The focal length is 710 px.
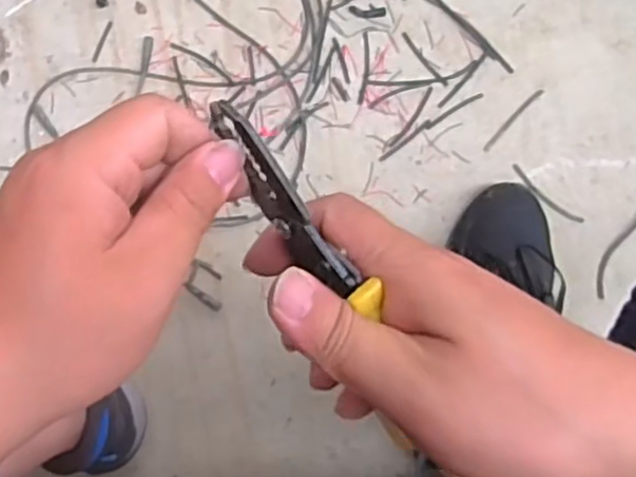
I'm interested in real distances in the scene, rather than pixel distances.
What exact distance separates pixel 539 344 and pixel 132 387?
55.8 centimetres

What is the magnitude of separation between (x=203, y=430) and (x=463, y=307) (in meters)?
0.558

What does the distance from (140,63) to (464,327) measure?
0.581 metres

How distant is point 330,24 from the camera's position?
0.752 metres

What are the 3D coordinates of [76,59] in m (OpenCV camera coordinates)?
(-0.256, -0.189, 0.707)

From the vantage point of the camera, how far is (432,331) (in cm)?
23.2

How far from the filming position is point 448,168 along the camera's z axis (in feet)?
2.563

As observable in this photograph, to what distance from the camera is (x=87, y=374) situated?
207 mm

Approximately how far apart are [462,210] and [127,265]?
2.012 ft

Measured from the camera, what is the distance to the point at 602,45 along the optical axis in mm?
814

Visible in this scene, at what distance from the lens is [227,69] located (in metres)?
0.735

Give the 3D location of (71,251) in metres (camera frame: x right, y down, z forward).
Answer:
(-0.071, 0.003, 0.198)

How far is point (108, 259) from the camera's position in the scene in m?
0.204

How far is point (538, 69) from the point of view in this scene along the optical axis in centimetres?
79.6

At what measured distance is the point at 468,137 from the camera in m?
0.783

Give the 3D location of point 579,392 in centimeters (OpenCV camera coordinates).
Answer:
(7.4, 4.3, 22.8)

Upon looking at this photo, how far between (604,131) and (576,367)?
2.104 feet

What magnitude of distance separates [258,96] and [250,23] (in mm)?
80
